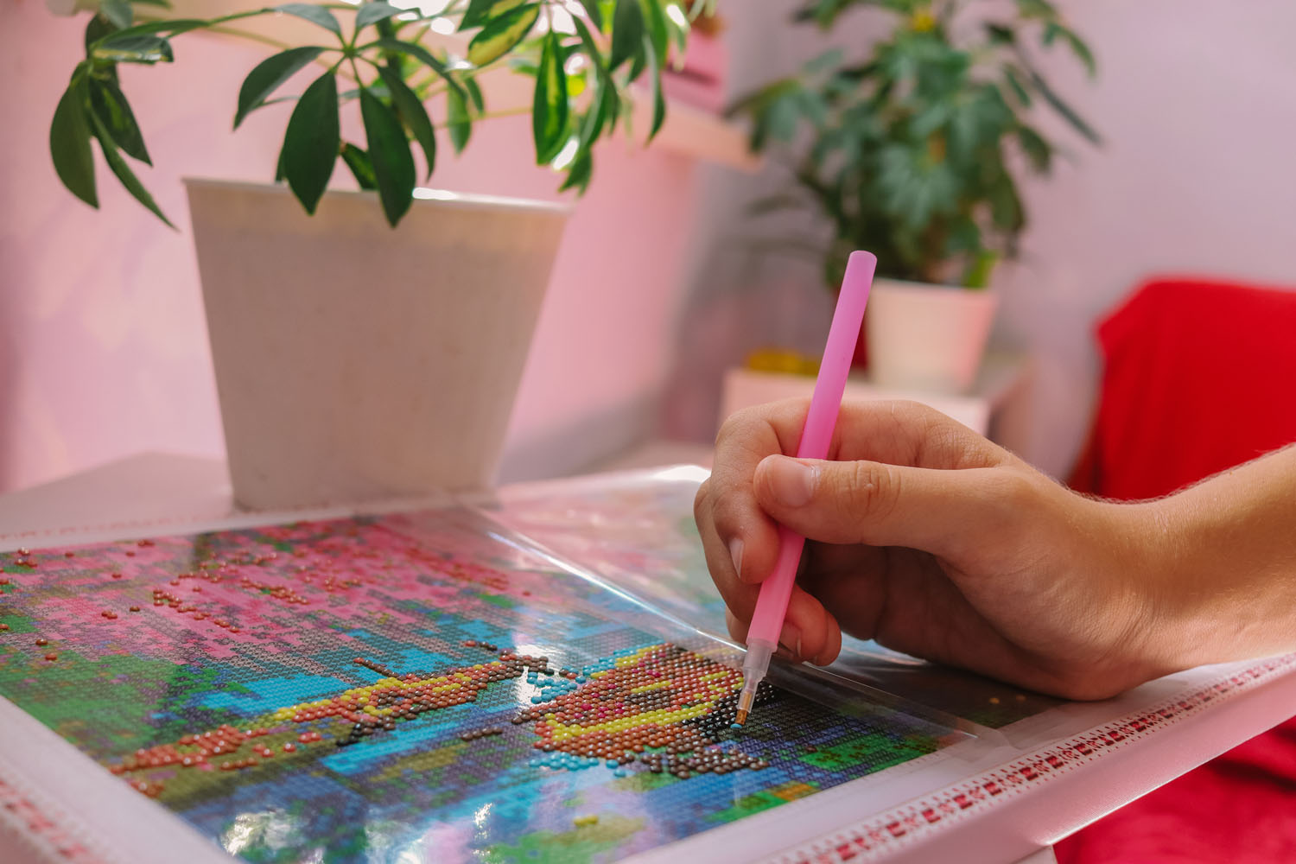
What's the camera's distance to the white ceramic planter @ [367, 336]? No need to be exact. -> about 53 centimeters
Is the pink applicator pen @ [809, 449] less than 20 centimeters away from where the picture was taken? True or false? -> false
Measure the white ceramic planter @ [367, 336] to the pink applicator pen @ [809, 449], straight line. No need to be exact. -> about 18 centimeters
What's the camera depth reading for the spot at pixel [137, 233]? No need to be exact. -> about 63 centimeters
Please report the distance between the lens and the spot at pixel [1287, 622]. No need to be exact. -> about 44 centimeters
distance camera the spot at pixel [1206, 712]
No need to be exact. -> about 41 centimeters
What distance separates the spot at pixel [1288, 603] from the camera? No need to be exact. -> about 44 centimeters
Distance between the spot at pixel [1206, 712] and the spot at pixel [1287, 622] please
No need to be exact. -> about 5 centimeters
